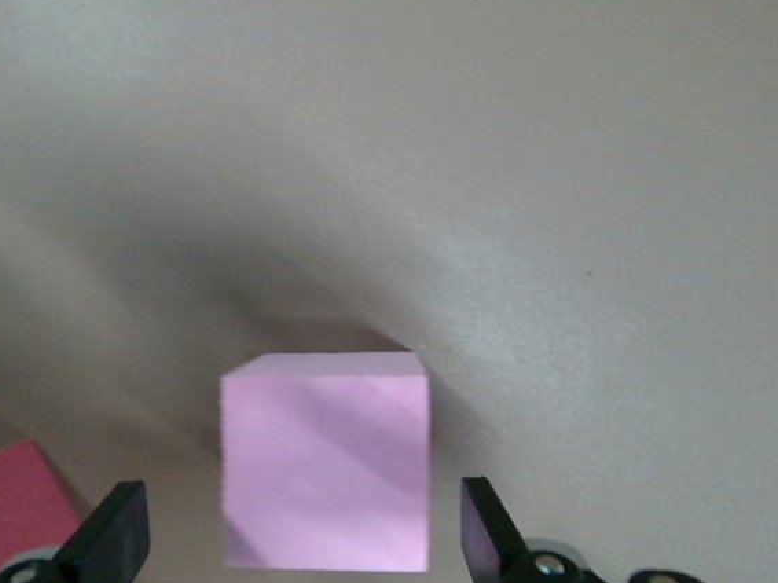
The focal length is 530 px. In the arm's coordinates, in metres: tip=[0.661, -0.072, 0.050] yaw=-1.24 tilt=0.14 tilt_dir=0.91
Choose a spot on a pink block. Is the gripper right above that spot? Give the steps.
Pink block: pixel (325, 431)
Going straight down, the gripper lands at: (306, 485)
Offset right in the image ≈ 0.006 m
Offset up in the image ≈ 0.017 m
Image right, in the arm's axes = (cos(yaw), sin(yaw)) = (cos(-1.24), sin(-1.24)) = (0.325, -0.946)
Image up, in the arm's axes = (-sin(yaw), cos(yaw)) = (0.946, 0.325)
Move = offset right * image right + offset up * image up = 0.006 * (0.325, -0.946) + 0.017 * (0.946, 0.325) = (0.018, 0.000) m
New position = tip + move = (0.661, -0.072) + (0.018, 0.000) = (0.679, -0.072) m
Distance to move = sqrt(0.018^2 + 0.000^2) = 0.018 m
Lined up (within 0.02 m)? 0.018 < 0.02, so yes
